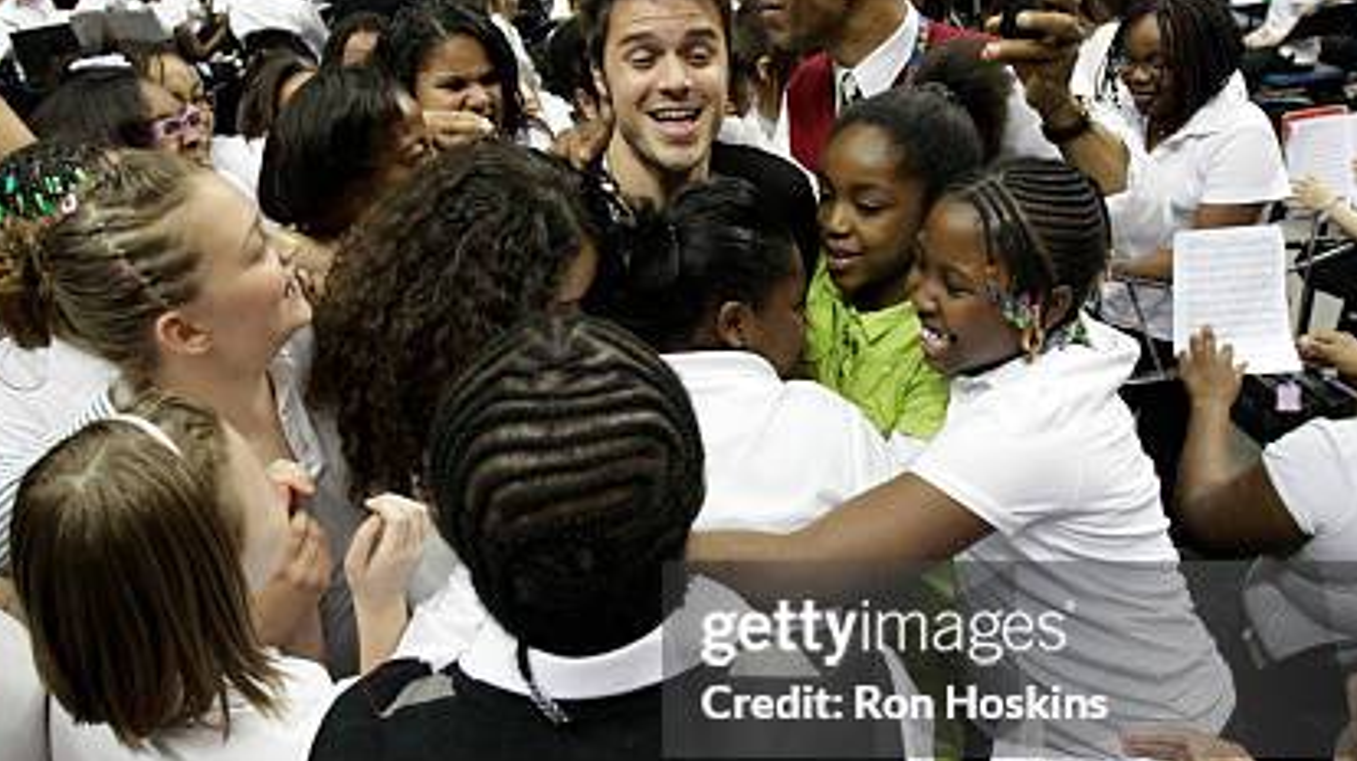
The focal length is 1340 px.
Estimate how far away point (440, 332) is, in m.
1.190
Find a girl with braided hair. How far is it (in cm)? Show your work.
Position in the image: (1152, 159)
Opposite edges: (1139, 1), (1171, 480)
Apparent size = √((1171 − 1139)² + (480 − 1)²) = 480 px
True size ≈ 77.7 cm
Distance = focal length × true size / apparent size = 1340 × 77.7 / 480 = 216.9 cm
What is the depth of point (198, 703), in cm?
101.0
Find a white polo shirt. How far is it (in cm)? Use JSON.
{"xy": [1076, 546], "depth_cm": 113.8}
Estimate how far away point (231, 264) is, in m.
1.324
